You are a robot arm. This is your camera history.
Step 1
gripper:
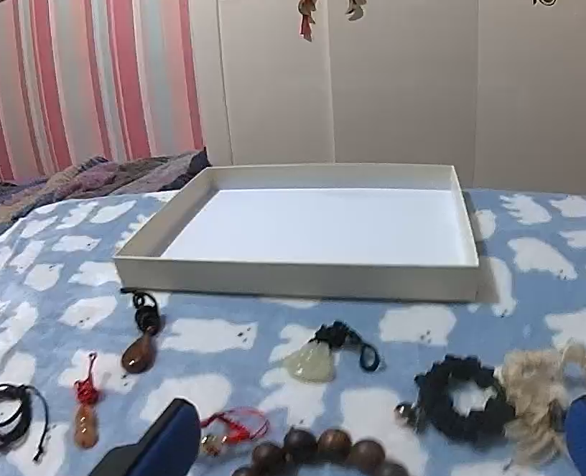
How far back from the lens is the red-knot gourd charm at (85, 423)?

approx. 26.0 cm

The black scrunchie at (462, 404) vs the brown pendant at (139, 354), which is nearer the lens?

the black scrunchie

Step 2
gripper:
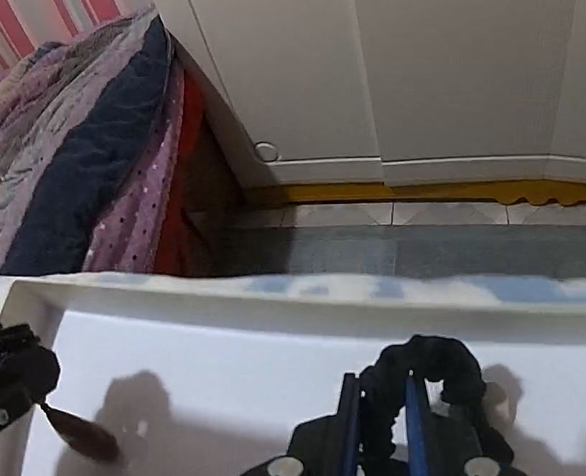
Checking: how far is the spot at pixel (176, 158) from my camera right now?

approx. 84.8 cm

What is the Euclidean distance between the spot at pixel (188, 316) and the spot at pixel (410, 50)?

approx. 75.4 cm

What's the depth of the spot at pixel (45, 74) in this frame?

approx. 104.2 cm

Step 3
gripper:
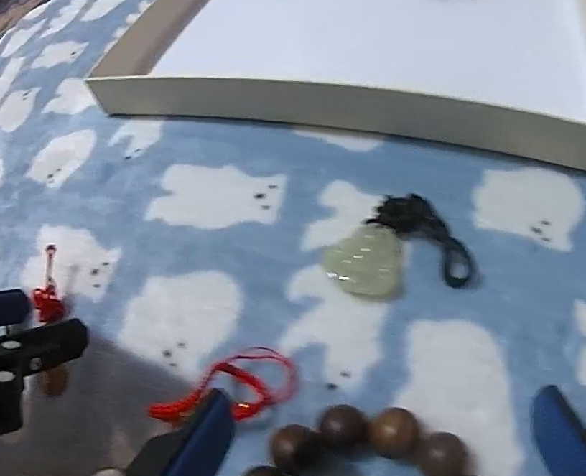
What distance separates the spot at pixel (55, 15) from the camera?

approx. 43.7 cm

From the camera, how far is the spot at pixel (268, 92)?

approx. 23.0 cm

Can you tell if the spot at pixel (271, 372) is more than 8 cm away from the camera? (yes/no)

yes

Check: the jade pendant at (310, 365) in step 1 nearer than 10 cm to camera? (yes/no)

no

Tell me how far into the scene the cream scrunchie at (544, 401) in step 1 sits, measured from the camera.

approx. 21.1 cm

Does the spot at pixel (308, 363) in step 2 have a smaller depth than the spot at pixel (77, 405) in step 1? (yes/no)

yes

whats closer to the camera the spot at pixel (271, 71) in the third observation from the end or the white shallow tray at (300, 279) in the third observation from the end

the white shallow tray at (300, 279) in the third observation from the end

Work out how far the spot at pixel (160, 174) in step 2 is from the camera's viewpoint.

approx. 78.7 cm

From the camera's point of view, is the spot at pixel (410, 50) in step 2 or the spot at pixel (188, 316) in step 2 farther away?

the spot at pixel (410, 50) in step 2

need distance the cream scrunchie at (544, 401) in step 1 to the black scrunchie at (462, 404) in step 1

approx. 5.3 cm

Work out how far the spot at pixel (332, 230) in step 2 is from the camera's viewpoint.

approx. 116.2 cm

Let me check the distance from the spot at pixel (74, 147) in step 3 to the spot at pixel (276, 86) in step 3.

approx. 15.9 cm

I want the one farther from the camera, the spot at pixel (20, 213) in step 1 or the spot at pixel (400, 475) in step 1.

the spot at pixel (20, 213) in step 1

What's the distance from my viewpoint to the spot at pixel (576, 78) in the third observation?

approx. 23.6 cm

